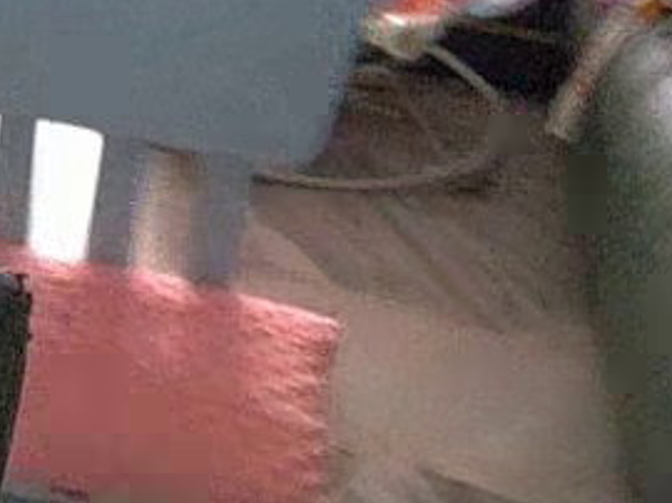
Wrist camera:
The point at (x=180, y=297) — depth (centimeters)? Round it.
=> 81 cm
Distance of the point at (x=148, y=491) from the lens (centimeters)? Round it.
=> 66 cm
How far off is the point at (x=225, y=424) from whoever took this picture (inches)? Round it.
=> 28 in
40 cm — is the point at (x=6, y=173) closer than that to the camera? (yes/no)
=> No
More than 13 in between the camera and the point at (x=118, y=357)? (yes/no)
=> Yes
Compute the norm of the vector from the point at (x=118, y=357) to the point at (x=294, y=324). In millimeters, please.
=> 158 mm
